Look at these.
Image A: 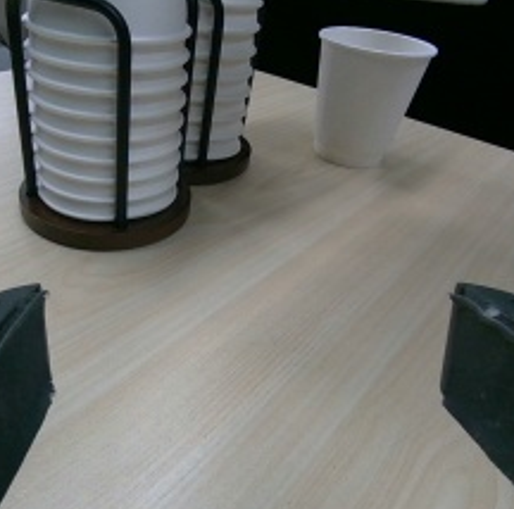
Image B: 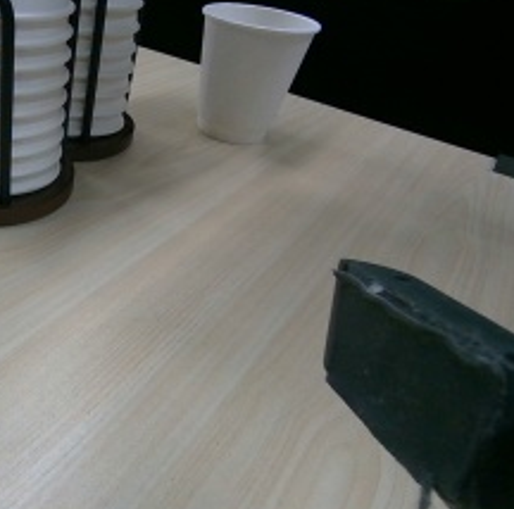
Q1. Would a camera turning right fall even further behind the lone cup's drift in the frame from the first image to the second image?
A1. yes

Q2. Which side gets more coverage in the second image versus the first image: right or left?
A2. right

